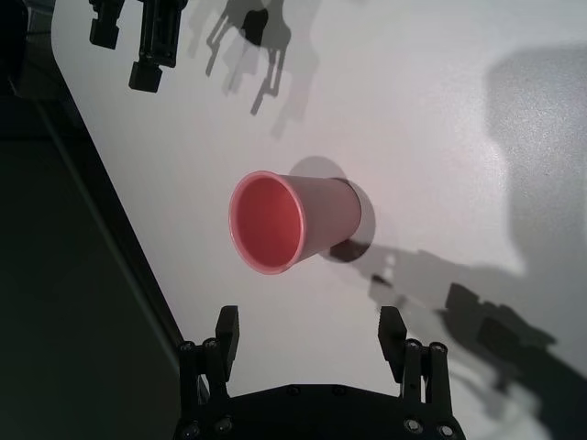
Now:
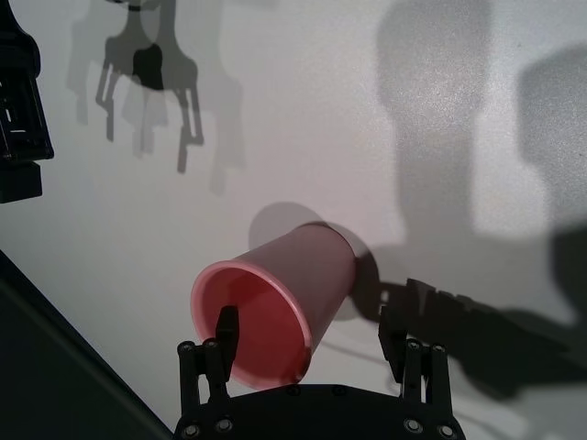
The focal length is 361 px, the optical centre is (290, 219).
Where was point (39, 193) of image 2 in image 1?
[155, 91]
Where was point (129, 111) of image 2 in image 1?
[229, 56]
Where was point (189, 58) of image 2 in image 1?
[287, 26]
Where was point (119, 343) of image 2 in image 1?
[161, 240]
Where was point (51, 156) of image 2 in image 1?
[173, 66]
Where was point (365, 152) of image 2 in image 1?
[393, 133]
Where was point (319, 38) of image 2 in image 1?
[387, 36]
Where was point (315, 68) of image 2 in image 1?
[377, 59]
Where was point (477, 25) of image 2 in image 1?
[502, 57]
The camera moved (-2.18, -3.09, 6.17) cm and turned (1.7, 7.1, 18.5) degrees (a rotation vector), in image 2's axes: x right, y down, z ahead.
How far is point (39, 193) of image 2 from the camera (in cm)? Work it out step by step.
Match in image 1: (155, 91)
Lens distortion: small
Corrected for the turn = (155, 91) rotated by (-1.7, -7.1, -18.5) degrees = (69, 154)
Parallax in y = 154 − 193 = -39 px
Pixels from centre = 154 − 219 = -65 px
Depth = (focal length × move down − pixels from centre × move ahead) ÷ parallax = (361 × (-3.09) − (-65) × 6.17) ÷ (-39) = (-1115.49 − (-401.05)) ÷ (-39) = -714.44 ÷ (-39) = 18.3 cm
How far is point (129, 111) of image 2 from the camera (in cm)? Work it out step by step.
Match in image 1: (229, 56)
Lens distortion: small
Corrected for the turn = (229, 56) rotated by (-1.7, -7.1, -18.5) degrees = (135, 98)
Parallax in y = 98 − 111 = -13 px
Pixels from centre = 98 − 219 = -121 px
Depth = (focal length × move down − pixels from centre × move ahead) ÷ parallax = (361 × (-3.09) − (-121) × 6.17) ÷ (-13) = (-1115.49 − (-746.57)) ÷ (-13) = -368.92 ÷ (-13) = 28.4 cm
